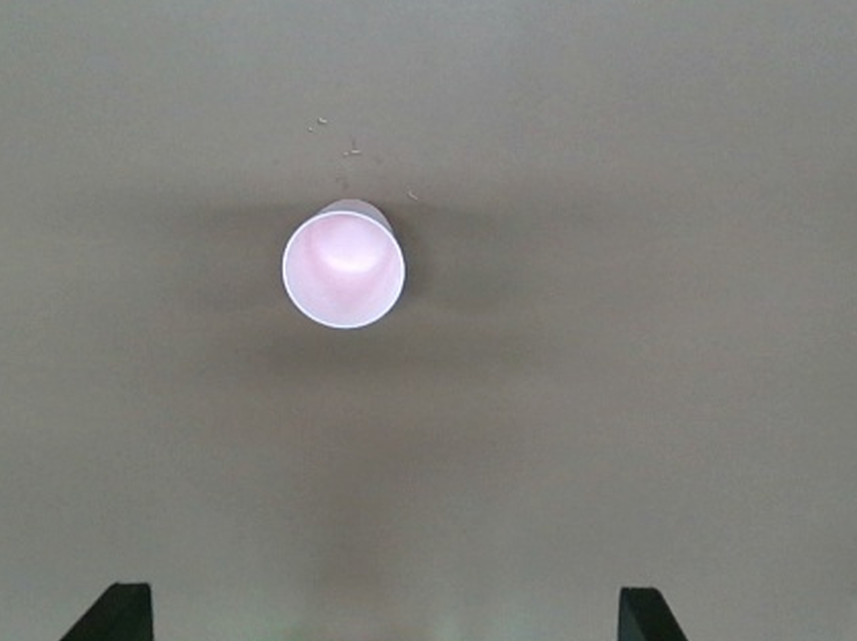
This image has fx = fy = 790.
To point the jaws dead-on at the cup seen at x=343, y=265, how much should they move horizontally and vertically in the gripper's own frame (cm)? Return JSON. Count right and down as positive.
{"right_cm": -5.8, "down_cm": -5.6}

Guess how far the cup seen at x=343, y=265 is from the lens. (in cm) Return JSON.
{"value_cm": 54.9}

